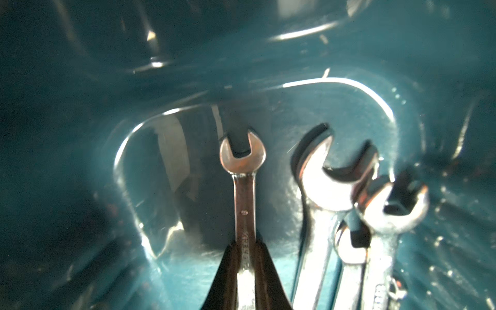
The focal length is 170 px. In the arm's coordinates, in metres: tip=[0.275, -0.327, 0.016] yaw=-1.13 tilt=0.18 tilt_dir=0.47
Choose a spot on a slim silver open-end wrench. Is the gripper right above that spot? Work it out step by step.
Slim silver open-end wrench: pixel (244, 209)
Going straight down, the gripper lands at: (246, 251)
Error right in the picture ≈ -0.002 m
Error up in the picture ≈ 0.027 m
Picture right, in the arm's axes = (cos(yaw), sin(yaw)) = (cos(-1.13), sin(-1.13)) = (0.427, -0.904)
Picture up, in the arm's axes = (-sin(yaw), cos(yaw)) = (0.904, 0.427)
Move = error right * picture right + error up * picture up = -0.002 * (0.427, -0.904) + 0.027 * (0.904, 0.427) = (0.024, 0.013) m
Target = tip + move = (0.275, -0.327) + (0.024, 0.013) = (0.299, -0.314) m
Length of the move = sqrt(0.024^2 + 0.013^2) = 0.027 m
Lined up (within 0.02 m)? 0.027 >= 0.02, so no
